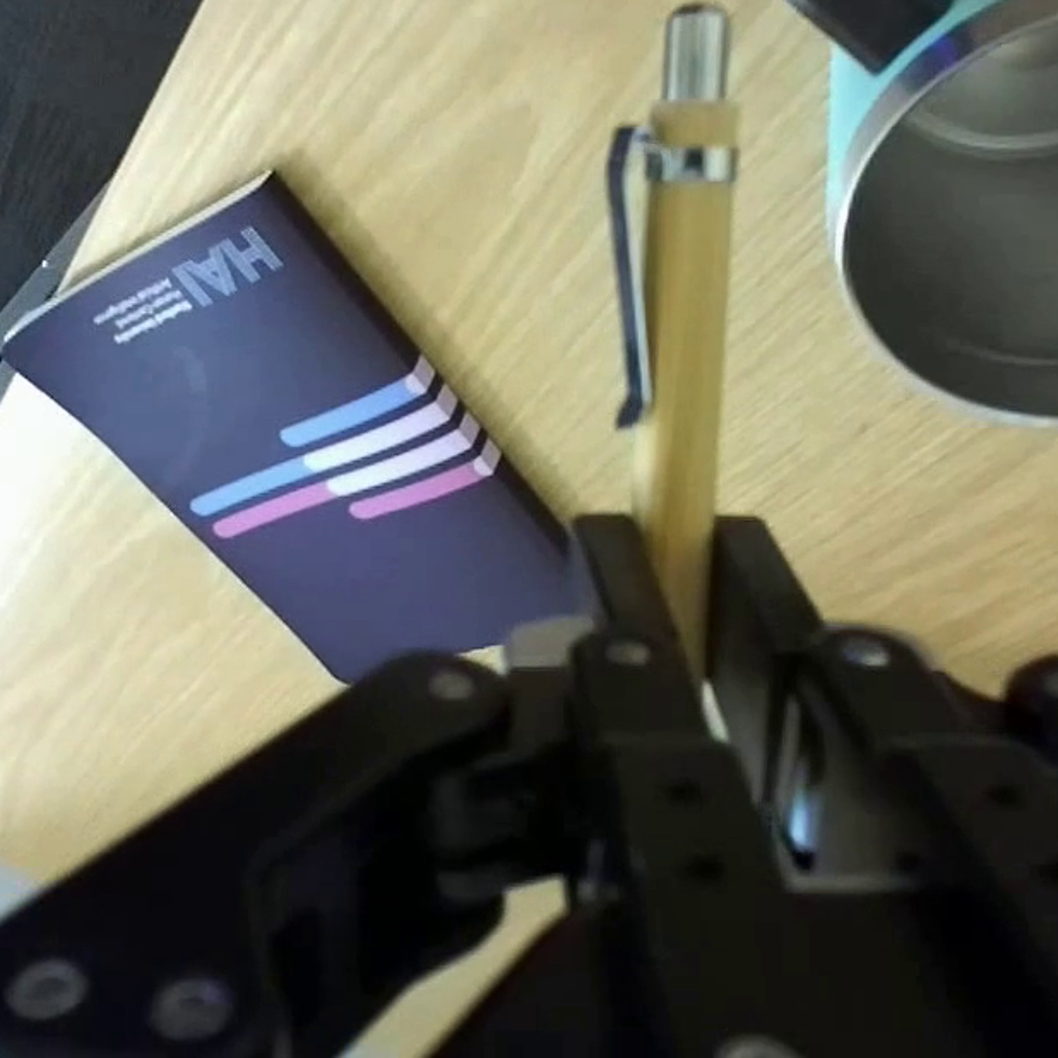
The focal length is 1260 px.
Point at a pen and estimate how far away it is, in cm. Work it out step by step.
Location: (678, 267)
Edges: (626, 336), (723, 341)
Size in the image = √((723 - 626)² + (341 - 336)²) = 97 px
Actual size ≈ 1.2 cm
Depth = focal length · actual size / size in the image = 1260 · 1.2 / 97 = 15.6 cm
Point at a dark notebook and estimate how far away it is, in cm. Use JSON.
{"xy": [221, 353], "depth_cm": 43.9}
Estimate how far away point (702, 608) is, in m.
0.163
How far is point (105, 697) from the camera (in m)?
0.646
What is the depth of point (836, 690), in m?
0.122
